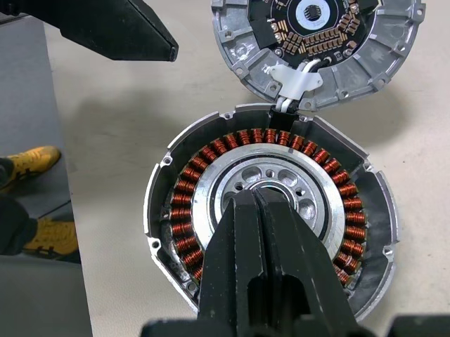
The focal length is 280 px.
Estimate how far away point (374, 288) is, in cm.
9.7
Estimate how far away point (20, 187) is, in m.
0.882
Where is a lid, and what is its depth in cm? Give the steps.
Position in the image: (358, 40)
Opposite edges: (222, 55), (407, 55)
Size in the image = 407 - 222 = 185 px
Real size ≈ 8.2 cm
Distance from the camera = focal length · real size / size in the image = 280 · 8.2 / 185 = 12.4 cm
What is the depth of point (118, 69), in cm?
17.5
